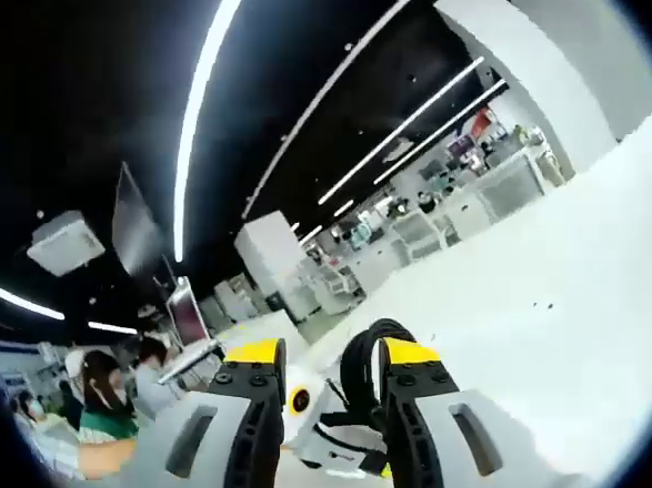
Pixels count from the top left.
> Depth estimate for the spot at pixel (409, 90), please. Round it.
In this image, the depth of the spot at pixel (409, 90) is roughly 308 cm.
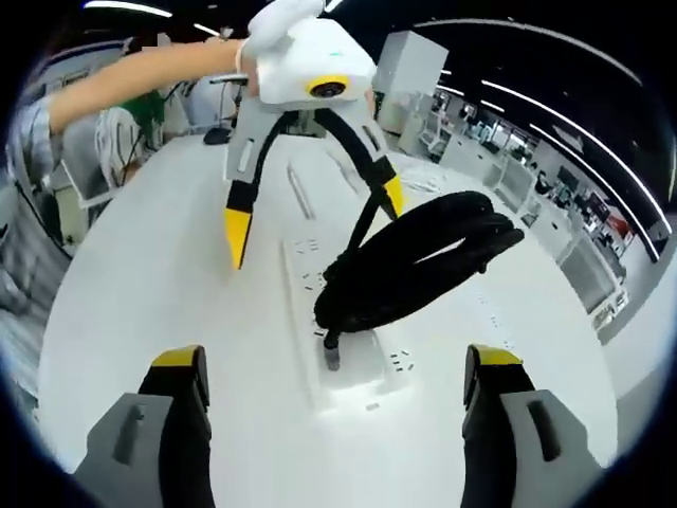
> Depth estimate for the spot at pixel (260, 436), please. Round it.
In this image, the depth of the spot at pixel (260, 436) is roughly 12 cm.
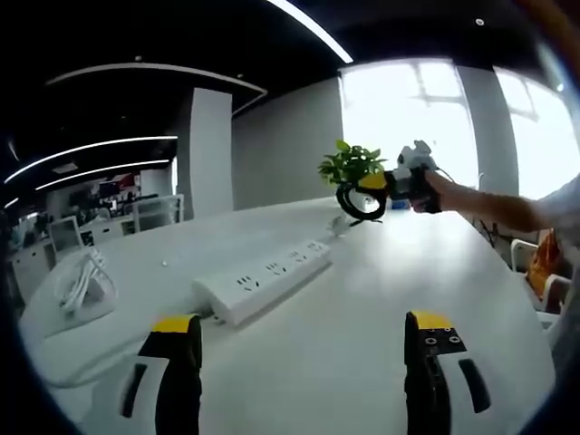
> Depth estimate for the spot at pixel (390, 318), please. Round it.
In this image, the depth of the spot at pixel (390, 318) is roughly 16 cm.
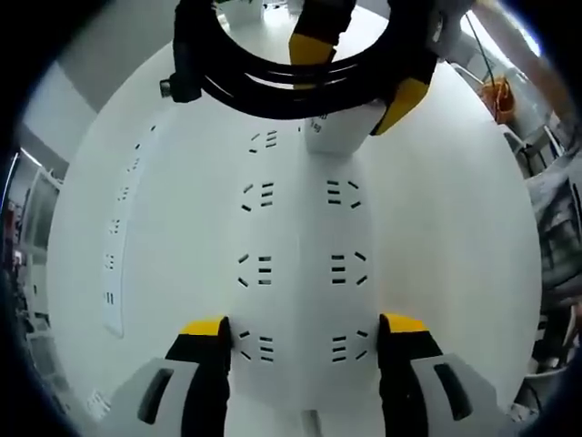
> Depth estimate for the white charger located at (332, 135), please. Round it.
In this image, the depth of the white charger located at (332, 135) is roughly 10 cm.
